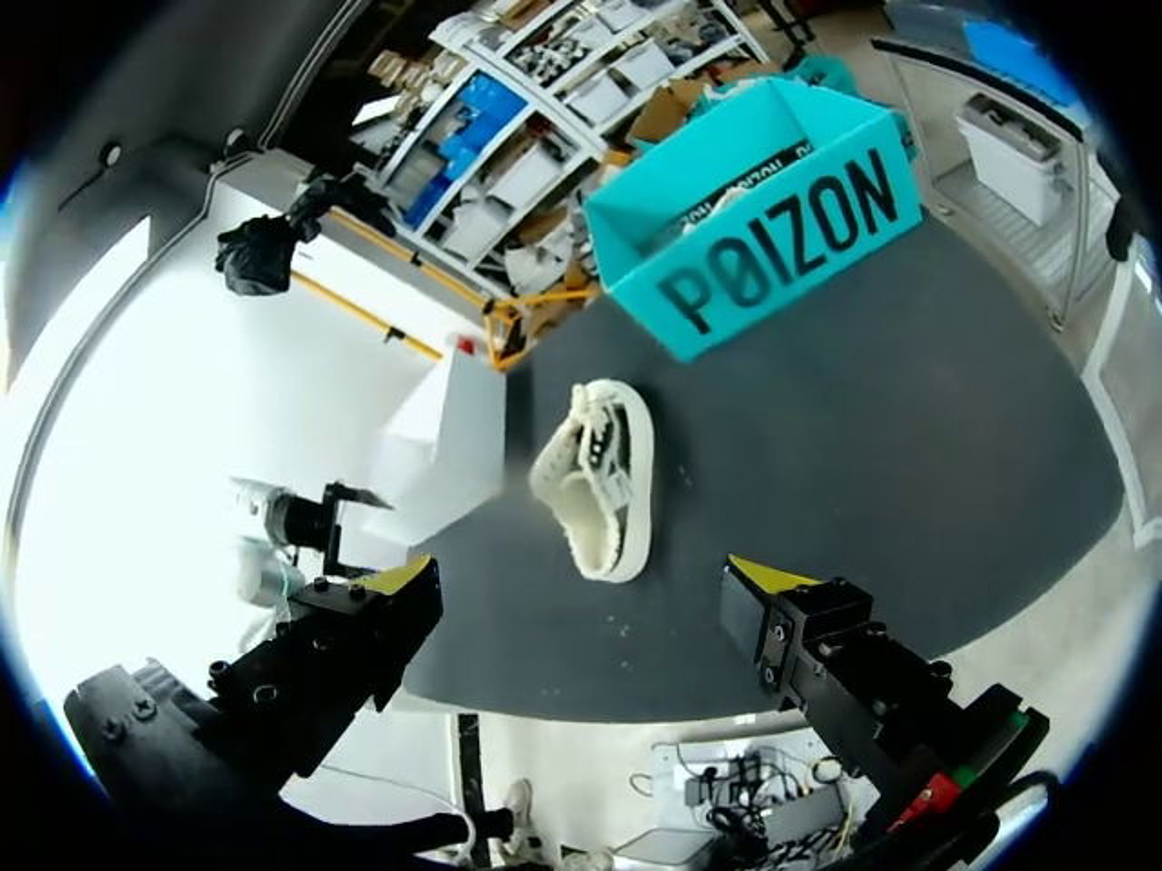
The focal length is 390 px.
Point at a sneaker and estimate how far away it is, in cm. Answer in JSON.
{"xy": [598, 476], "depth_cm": 39.1}
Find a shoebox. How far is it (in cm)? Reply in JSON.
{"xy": [772, 218], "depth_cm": 30.7}
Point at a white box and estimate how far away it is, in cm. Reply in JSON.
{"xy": [445, 438], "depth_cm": 61.3}
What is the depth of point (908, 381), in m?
0.261
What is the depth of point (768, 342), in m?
0.398
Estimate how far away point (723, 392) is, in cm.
42.0
